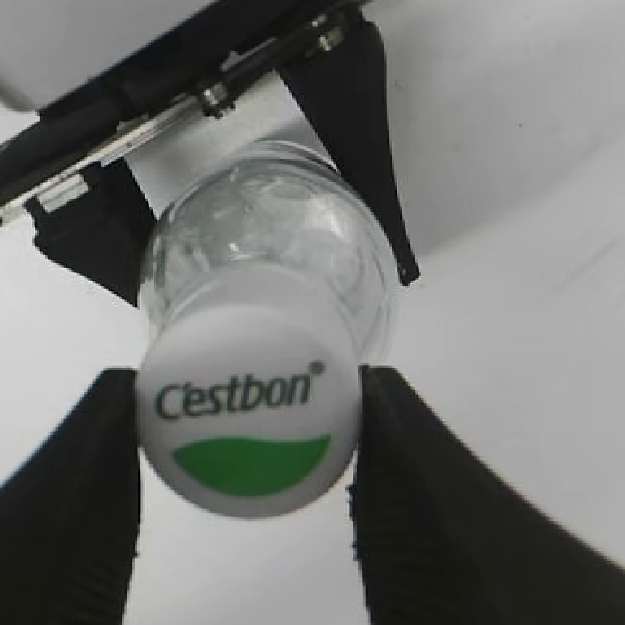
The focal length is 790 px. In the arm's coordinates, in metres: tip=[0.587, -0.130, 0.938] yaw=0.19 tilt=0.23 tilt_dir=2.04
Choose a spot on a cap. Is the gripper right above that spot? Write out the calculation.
Cap: pixel (246, 418)
Where the gripper would land: (249, 433)
Error right in the picture ≈ 0.001 m
Error up in the picture ≈ 0.010 m
Picture right, in the arm's axes = (cos(yaw), sin(yaw)) = (cos(0.19), sin(0.19)) = (0.982, 0.189)
Picture up, in the arm's axes = (-sin(yaw), cos(yaw)) = (-0.189, 0.982)
Move = error right × picture right + error up × picture up = 0.001 × (0.982, 0.189) + 0.010 × (-0.189, 0.982) = (-0.001, 0.010) m
Target = tip + move = (0.587, -0.130) + (-0.001, 0.010) = (0.586, -0.120) m
Length of the move = √((-0.001)² + 0.010²) = 0.010 m
Lined up (within 0.02 m)? 0.010 < 0.02, so yes
